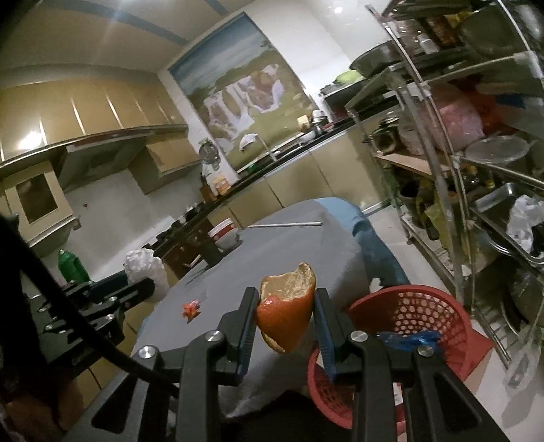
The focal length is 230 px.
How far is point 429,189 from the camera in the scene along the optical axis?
2.353 ft

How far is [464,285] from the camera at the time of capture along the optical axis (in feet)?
1.773

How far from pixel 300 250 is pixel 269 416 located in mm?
377

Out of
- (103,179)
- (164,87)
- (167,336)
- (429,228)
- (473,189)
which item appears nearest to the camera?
(167,336)

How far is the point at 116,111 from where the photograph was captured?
136.3 cm

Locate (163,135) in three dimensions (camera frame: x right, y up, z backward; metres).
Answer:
(-1.102, 0.876, -1.991)

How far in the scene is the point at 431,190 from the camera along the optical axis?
70.9cm

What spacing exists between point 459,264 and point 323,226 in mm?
483

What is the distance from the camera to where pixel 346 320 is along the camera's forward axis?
8.6 cm

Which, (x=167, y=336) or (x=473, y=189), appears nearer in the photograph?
(x=167, y=336)

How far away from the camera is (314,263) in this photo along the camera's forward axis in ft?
1.467

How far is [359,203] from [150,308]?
1.652m

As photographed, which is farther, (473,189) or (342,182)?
(342,182)

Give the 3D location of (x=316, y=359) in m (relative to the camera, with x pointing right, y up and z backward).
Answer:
(0.066, -0.210, -0.293)

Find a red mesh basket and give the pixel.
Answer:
(419, 306)

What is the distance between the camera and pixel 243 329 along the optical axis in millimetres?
84

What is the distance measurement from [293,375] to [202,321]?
29.8cm

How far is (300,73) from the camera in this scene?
1.950m
